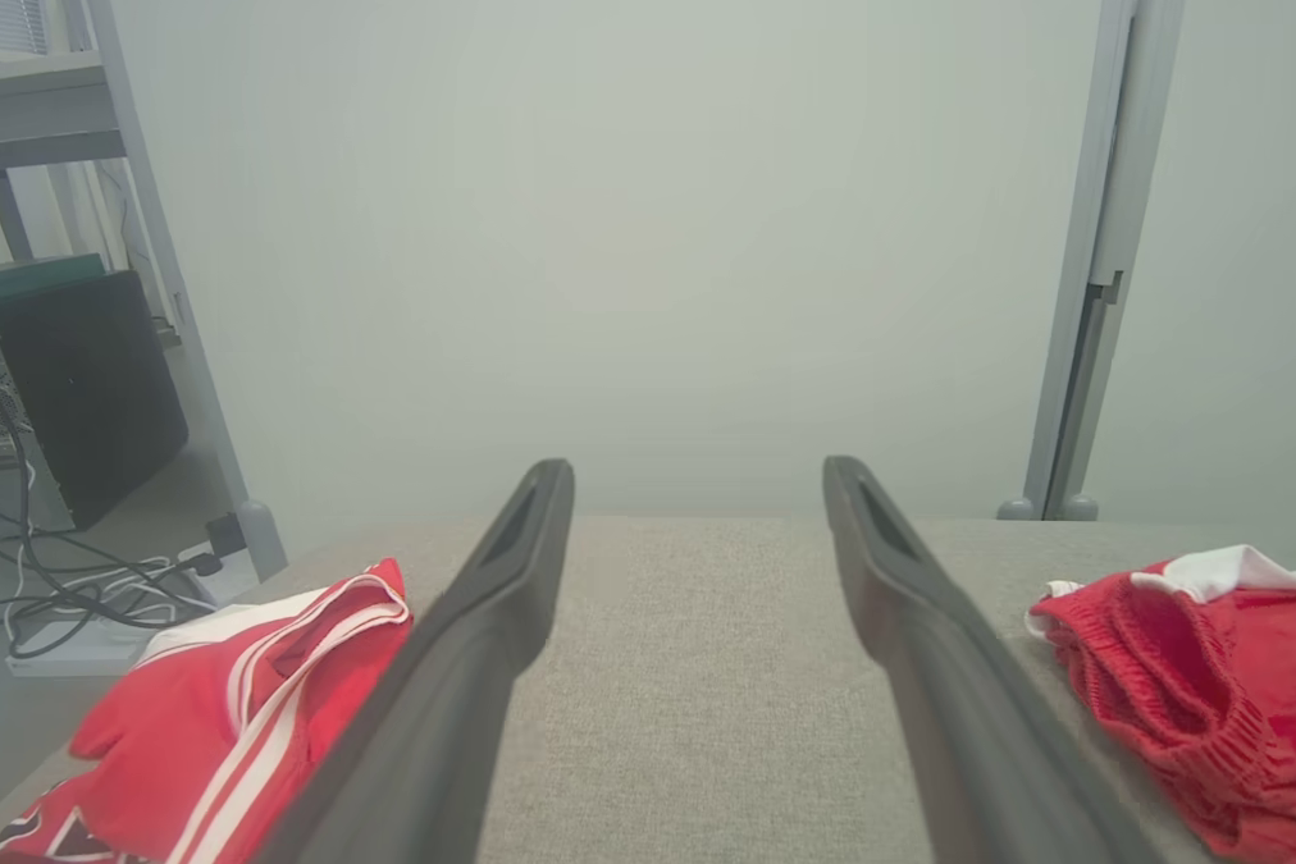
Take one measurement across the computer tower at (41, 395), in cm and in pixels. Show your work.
Physical size ~ 43.6 cm
Edge pixels: (14, 294), (78, 529)
Size in pixels = sqrt((78 - 14)**2 + (529 - 294)**2) = 244 px
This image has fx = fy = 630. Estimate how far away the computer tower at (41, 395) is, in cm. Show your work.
Depth = focal length * physical size / size in pixels = 630 * 43.6 / 244 = 112.6 cm
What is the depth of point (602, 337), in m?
0.672
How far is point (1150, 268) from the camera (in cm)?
62.8
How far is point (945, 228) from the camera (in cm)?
62.1
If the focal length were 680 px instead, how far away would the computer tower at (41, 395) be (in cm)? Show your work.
Depth = focal length * physical size / size in pixels = 680 * 43.6 / 244 = 121.5 cm
